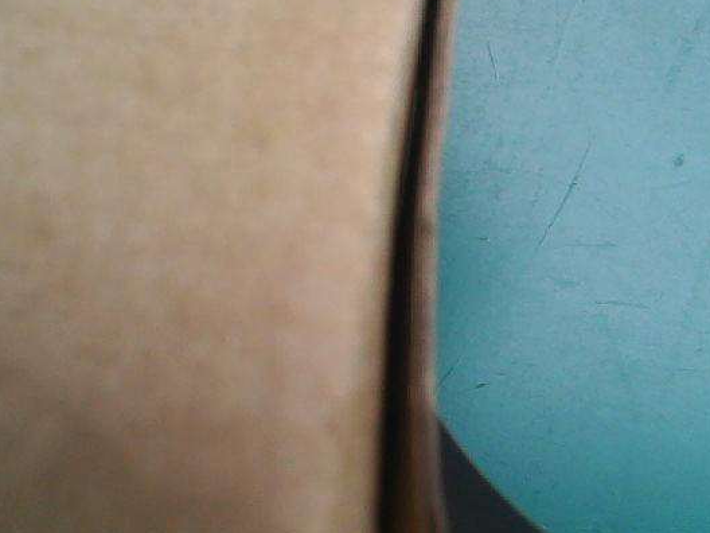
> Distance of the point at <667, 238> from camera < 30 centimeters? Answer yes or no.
Yes
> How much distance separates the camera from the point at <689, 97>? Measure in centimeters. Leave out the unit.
23.3
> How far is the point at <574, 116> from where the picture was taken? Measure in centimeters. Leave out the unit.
23.7
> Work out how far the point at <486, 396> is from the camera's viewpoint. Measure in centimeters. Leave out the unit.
25.2
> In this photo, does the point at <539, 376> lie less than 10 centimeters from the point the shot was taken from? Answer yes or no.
No
